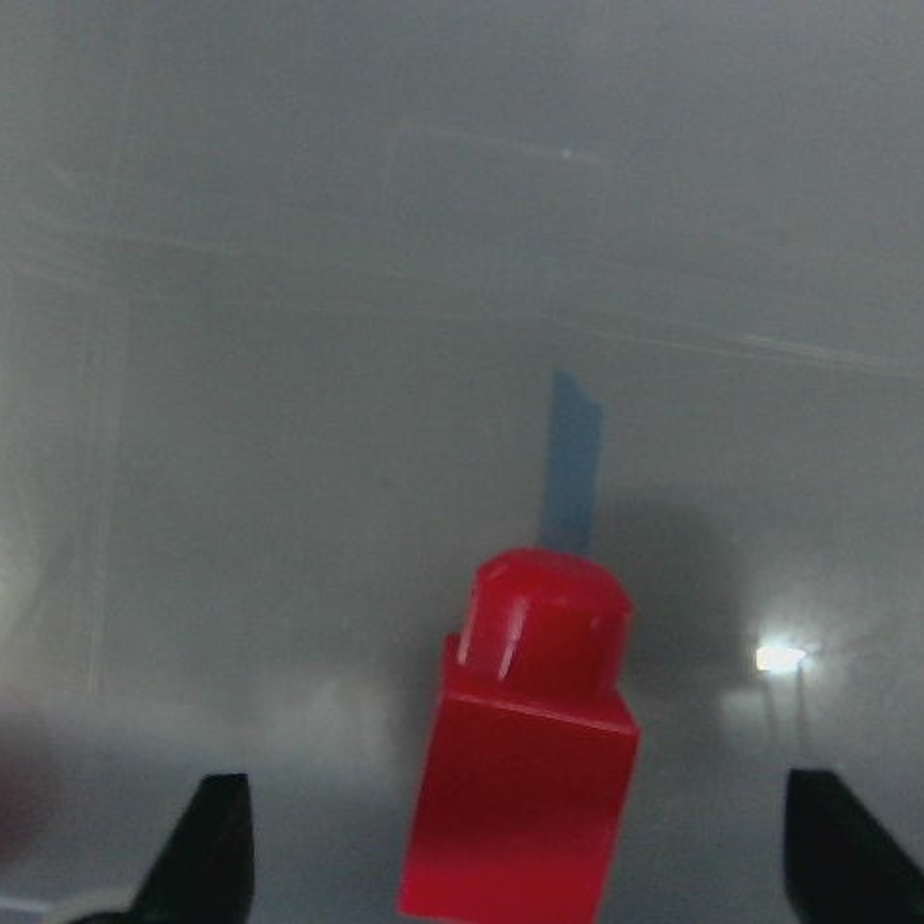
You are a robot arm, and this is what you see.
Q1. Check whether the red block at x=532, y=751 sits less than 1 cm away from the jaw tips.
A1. Nope

